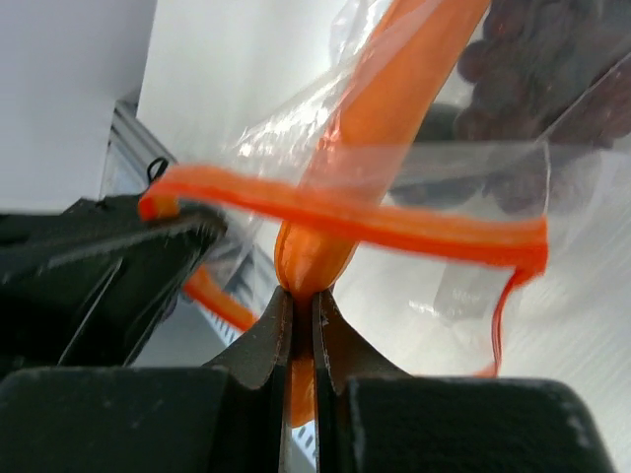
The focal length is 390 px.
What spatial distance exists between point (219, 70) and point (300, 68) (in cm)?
12.7

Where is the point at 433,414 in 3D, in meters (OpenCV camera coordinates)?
(0.010, 0.014, 0.032)

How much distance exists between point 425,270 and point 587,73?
144 millimetres

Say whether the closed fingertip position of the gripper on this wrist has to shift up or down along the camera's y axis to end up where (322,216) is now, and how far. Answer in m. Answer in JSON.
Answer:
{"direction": "up", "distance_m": 0.027}

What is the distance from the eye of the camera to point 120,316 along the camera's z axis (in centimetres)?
14.4

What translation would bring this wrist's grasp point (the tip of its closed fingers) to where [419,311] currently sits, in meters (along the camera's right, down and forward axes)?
(0.078, 0.031, 0.126)

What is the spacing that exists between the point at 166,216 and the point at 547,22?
216 millimetres

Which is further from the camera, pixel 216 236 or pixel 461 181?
pixel 461 181

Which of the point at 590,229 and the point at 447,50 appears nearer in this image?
the point at 447,50

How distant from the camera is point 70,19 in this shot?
519 mm

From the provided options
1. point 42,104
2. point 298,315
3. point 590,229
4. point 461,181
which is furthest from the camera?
point 42,104

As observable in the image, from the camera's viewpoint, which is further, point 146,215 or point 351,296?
point 351,296

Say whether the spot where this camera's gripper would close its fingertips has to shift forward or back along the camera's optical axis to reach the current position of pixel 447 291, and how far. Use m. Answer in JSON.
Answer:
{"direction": "forward", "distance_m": 0.110}

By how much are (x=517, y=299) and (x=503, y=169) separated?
0.253ft

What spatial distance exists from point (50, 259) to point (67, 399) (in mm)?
117

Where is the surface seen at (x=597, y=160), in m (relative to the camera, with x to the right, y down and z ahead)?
(0.145, -0.041, 0.196)

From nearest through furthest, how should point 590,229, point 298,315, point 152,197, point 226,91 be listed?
point 298,315 → point 152,197 → point 590,229 → point 226,91

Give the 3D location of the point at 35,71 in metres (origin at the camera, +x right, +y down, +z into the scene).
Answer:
(-0.389, -0.234, 0.530)

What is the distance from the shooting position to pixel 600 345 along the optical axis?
20.2 cm

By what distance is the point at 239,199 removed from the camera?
0.114 meters

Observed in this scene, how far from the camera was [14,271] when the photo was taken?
0.123 m

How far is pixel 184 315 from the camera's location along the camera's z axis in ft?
1.703

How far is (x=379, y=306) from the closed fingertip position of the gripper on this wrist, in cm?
16.2

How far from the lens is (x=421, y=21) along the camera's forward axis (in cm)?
11.2

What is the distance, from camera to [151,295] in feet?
0.478

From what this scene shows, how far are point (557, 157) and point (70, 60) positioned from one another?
628mm

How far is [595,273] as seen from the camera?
7.90 inches
